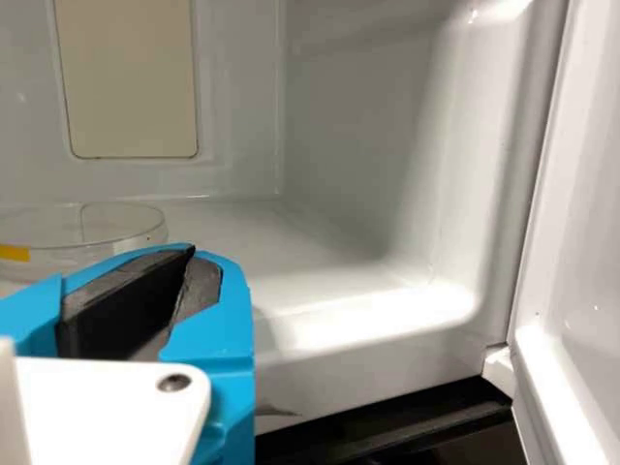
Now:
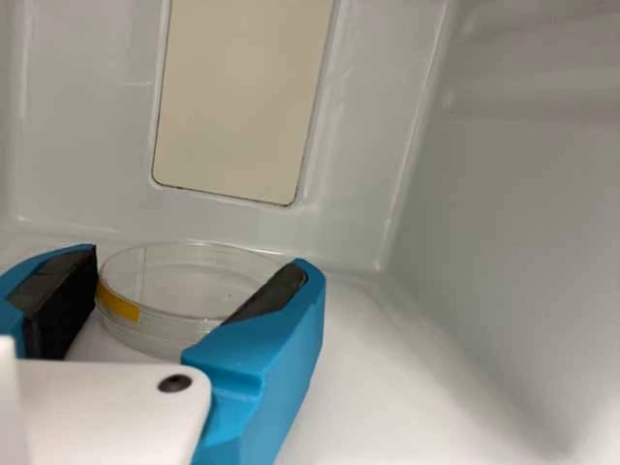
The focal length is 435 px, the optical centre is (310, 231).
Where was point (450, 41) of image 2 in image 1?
out of view
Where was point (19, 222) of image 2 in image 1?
out of view
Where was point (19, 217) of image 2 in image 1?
out of view
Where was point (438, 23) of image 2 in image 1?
out of view
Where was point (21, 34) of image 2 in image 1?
out of view
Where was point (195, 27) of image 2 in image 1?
out of view
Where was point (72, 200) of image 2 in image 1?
out of view
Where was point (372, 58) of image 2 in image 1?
out of view
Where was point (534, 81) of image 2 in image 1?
out of view
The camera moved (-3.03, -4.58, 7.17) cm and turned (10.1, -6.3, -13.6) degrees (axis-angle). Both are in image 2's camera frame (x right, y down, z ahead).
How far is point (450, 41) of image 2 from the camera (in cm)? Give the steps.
In image 1: out of view, so can't triangulate
Depth ≈ 27.7 cm
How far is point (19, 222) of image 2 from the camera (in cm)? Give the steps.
In image 1: out of view, so can't triangulate
Depth ≈ 27.4 cm
